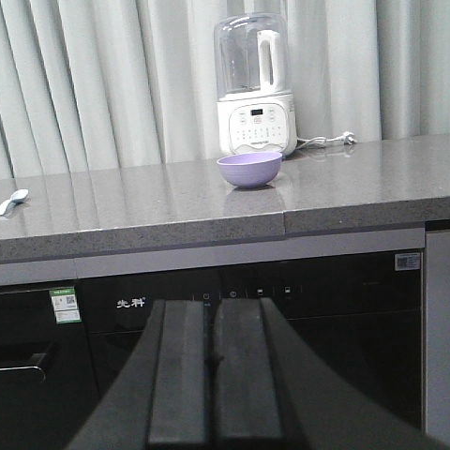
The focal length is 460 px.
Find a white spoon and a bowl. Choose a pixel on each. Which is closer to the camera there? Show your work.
White spoon: at (21, 194), depth ≈ 107.0 cm
Bowl: at (252, 169), depth ≈ 89.2 cm
Comparison: 89.2 < 107.0
Closer to the camera: bowl
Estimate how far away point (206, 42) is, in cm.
129.2
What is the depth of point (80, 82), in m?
1.338
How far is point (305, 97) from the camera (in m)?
1.324
